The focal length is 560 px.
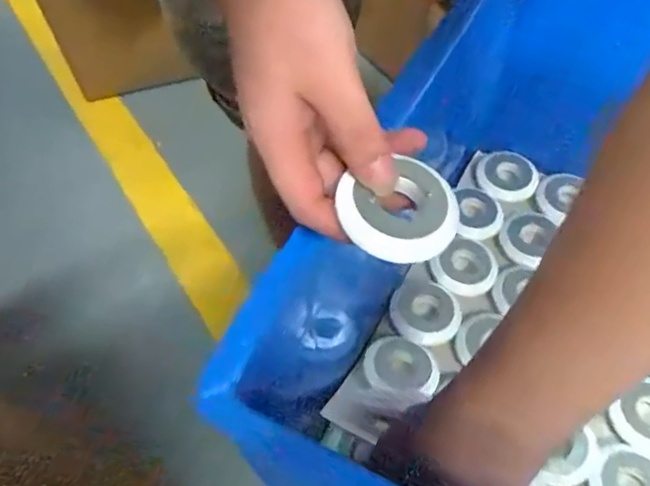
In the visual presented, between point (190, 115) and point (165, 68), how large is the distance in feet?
0.394

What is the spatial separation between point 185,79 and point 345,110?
1040 mm

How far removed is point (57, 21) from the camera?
1069 mm

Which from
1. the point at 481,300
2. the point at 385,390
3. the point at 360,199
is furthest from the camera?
the point at 481,300

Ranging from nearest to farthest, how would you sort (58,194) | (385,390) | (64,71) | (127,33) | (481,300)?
1. (385,390)
2. (481,300)
3. (127,33)
4. (64,71)
5. (58,194)

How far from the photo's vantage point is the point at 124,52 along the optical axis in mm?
1155

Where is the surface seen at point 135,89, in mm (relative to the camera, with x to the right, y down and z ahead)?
(-398, -323, 1196)

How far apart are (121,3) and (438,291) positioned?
965 millimetres

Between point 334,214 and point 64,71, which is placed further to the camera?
point 64,71

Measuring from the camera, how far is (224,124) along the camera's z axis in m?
1.218

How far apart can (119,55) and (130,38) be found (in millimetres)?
41

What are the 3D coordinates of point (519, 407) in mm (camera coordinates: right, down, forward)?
(81, 68, 227)

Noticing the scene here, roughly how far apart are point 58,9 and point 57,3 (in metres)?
0.011

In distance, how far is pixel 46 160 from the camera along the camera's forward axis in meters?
2.021

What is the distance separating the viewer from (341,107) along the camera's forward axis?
24.2 centimetres

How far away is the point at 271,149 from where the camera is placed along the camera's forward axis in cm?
24.9

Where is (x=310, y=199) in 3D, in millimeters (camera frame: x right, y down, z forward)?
(-6, -20, 258)

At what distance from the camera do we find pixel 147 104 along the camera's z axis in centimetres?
116.0

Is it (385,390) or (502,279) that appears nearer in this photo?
(385,390)

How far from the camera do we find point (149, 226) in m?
1.190

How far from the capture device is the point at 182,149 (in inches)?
45.66

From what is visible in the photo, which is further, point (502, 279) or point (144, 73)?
point (144, 73)
